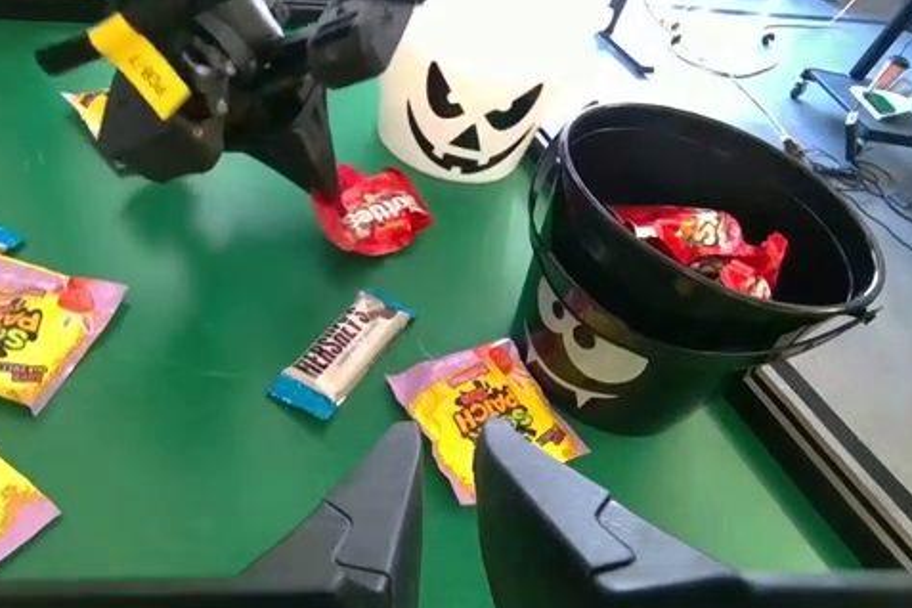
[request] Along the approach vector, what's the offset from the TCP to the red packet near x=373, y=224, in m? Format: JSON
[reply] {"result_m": 0.273}
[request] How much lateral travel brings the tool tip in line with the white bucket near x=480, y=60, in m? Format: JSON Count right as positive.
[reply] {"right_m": 0.039}
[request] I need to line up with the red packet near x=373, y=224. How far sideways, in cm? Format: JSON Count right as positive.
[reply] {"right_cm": -2.4}
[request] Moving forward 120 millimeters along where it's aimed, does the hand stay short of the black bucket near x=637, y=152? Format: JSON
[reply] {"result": true}
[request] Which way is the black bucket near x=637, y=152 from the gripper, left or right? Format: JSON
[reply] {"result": "right"}
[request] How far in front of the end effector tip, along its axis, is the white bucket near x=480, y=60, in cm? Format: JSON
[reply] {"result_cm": 30.8}
